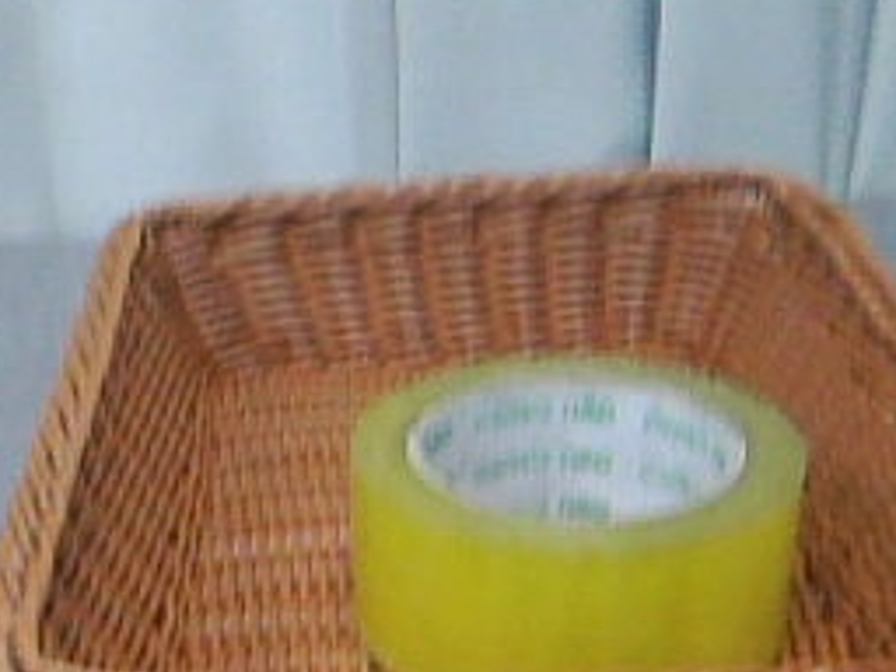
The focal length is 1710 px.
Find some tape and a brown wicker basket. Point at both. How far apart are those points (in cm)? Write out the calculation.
Tape: at (558, 558), depth ≈ 37.4 cm
Brown wicker basket: at (166, 635), depth ≈ 44.1 cm
Difference across the image ≈ 9.4 cm
Depth difference = 44.1 - 37.4 = 6.7 cm
Total distance = √(difference across the image² + depth difference²) = √(9.4² + 6.7²) = 11.5 cm
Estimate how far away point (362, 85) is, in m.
0.767
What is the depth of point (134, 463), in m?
0.480
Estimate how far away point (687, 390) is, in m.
0.445
